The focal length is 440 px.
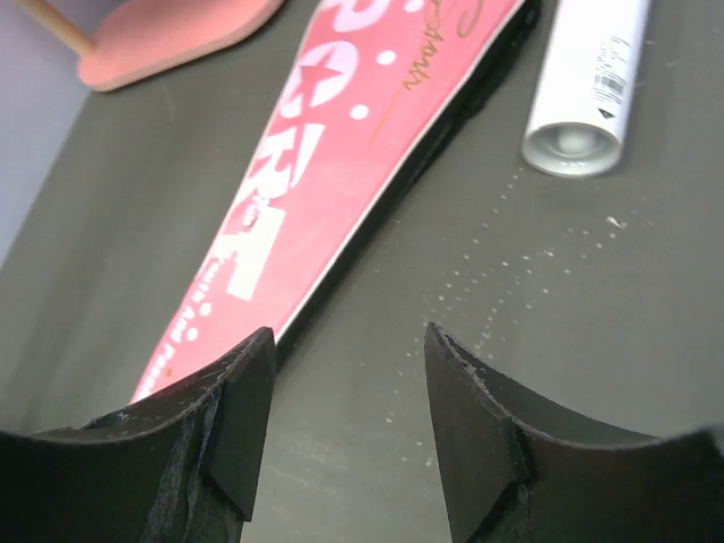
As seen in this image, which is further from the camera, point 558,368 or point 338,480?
point 338,480

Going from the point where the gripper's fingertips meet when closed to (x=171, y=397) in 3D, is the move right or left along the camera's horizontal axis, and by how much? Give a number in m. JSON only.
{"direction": "left", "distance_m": 0.034}

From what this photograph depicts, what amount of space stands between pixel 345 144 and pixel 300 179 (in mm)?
51

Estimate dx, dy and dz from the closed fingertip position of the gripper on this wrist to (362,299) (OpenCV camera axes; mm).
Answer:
(4, 0, 231)

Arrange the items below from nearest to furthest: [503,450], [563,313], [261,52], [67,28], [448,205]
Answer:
1. [503,450]
2. [563,313]
3. [448,205]
4. [261,52]
5. [67,28]

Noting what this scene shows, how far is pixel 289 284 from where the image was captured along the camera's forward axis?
362mm

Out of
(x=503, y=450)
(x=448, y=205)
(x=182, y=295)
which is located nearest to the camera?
(x=503, y=450)

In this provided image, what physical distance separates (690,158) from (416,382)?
0.834 ft

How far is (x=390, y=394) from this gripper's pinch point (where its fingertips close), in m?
0.206

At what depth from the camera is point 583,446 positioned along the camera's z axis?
4.8 cm

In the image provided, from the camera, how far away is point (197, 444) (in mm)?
75

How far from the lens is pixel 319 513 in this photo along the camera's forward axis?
33.1cm

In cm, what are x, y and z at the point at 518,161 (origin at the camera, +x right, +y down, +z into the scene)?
(13.0, -9.4, 36.6)

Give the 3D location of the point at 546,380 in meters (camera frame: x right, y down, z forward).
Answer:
(0.126, 0.072, 0.299)

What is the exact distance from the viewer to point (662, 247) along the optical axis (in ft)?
0.981

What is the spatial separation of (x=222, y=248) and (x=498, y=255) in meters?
0.241

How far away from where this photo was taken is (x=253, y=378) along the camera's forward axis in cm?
11.4

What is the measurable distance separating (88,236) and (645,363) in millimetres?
629

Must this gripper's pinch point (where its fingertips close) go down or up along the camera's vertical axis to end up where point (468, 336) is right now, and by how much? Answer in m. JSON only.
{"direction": "down", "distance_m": 0.026}

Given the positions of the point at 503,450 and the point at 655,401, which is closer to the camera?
the point at 503,450

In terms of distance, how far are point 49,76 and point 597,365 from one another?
878 mm

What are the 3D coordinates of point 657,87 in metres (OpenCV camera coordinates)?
(0.229, -0.145, 0.339)

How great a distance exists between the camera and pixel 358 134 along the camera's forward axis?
0.389 metres

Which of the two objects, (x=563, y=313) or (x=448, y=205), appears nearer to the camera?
(x=563, y=313)

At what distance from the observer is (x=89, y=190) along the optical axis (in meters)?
0.621

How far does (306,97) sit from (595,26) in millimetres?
251

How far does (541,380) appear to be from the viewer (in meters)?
0.301
